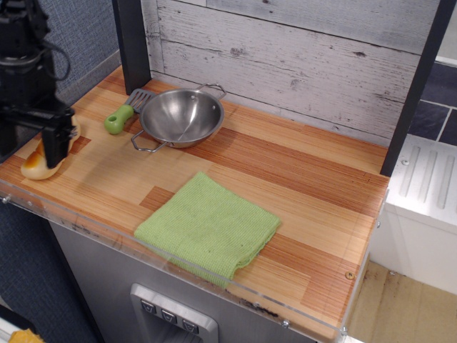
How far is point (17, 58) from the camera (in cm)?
37.1
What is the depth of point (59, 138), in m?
0.411
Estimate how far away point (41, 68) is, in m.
0.399
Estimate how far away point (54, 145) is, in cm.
40.8
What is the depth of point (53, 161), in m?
0.421
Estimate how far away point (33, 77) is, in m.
0.390
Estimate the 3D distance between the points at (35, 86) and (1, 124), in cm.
6.2
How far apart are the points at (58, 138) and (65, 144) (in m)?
0.026
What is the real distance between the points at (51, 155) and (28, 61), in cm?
9.1
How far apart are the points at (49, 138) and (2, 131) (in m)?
0.061
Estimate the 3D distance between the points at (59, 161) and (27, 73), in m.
0.095
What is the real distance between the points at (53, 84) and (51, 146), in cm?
6.2
